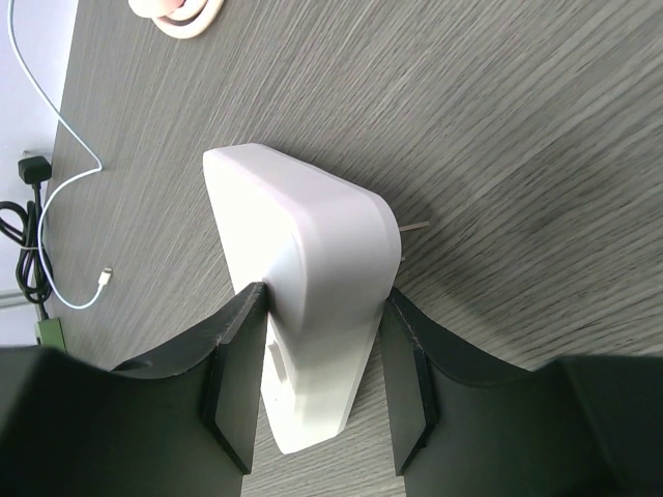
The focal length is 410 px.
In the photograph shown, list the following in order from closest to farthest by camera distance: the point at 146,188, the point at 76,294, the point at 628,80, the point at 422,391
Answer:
1. the point at 422,391
2. the point at 628,80
3. the point at 146,188
4. the point at 76,294

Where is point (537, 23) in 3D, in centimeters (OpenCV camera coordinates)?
(6.3, -6.9, 12.3)

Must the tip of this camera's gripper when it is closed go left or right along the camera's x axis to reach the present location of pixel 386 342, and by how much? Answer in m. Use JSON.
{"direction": "right", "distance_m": 0.020}

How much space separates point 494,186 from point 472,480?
0.10 m

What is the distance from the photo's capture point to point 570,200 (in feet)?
0.40

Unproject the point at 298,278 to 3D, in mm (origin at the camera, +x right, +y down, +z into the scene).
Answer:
(-9, 8, 112)

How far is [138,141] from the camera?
1.133ft

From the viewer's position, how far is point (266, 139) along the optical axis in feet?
0.73

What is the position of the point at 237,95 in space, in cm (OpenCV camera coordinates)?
(-5.6, -8.9, 23.6)

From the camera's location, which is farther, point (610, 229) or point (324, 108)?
point (324, 108)

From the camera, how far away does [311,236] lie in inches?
4.27

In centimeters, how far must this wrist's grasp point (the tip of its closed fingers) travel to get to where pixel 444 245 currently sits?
4.9

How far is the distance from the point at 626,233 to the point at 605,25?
2.29 inches

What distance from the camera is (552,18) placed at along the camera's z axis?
4.73 inches

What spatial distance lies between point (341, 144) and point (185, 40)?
0.16m

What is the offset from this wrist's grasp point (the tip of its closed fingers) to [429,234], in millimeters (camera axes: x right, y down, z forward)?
(40, -23, 8)

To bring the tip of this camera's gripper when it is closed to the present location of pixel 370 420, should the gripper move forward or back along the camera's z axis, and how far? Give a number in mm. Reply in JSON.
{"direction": "forward", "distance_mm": 41}

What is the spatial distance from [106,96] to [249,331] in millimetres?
379

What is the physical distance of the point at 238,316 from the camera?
109 mm

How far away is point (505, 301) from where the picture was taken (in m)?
0.14

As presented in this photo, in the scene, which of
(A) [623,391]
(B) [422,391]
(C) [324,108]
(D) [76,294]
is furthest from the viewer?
(D) [76,294]

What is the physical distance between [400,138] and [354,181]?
0.097 feet

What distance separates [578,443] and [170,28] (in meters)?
0.30

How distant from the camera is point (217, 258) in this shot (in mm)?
274

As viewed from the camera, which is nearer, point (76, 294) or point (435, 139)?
point (435, 139)

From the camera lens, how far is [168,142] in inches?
11.99
